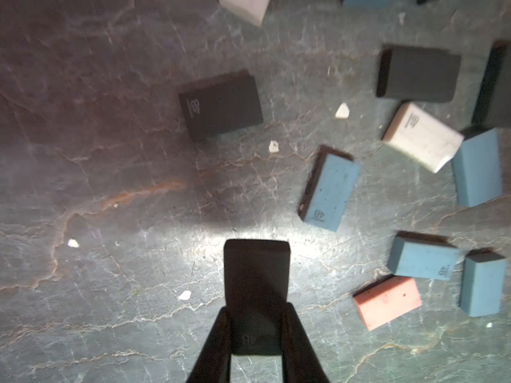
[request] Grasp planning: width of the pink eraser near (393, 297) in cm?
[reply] Approximately 2.7 centimetres.
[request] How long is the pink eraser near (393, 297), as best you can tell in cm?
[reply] Approximately 4.5 centimetres.
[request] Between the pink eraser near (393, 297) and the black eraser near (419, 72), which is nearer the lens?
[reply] The black eraser.
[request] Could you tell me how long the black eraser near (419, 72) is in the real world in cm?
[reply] Approximately 4.6 centimetres.
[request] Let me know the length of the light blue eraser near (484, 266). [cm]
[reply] Approximately 4.8 centimetres.
